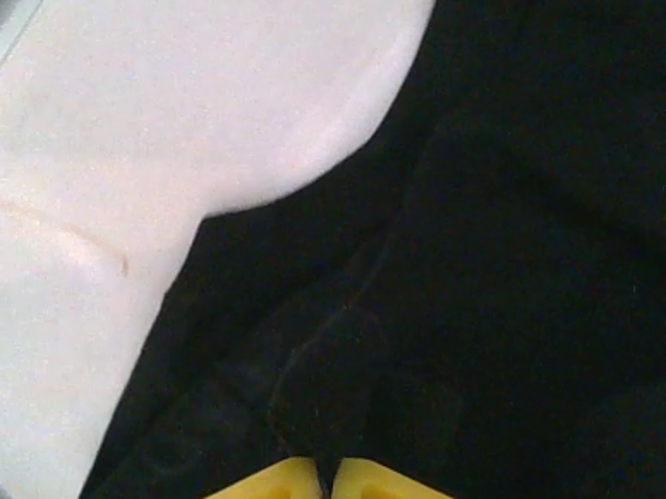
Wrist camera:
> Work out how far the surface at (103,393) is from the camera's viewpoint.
It's 9.6 inches away.
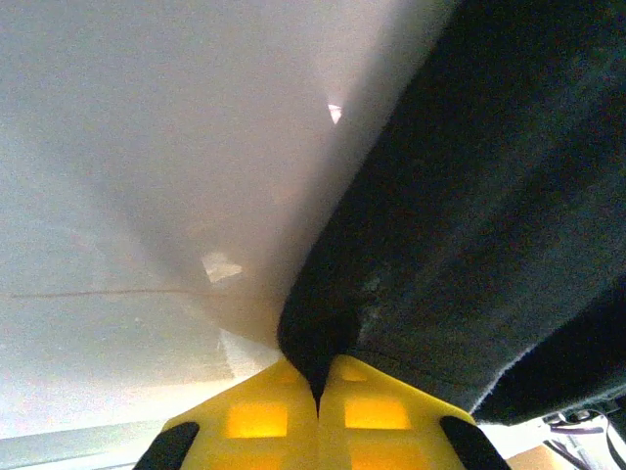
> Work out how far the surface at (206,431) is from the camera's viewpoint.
It's 2.4 inches away.
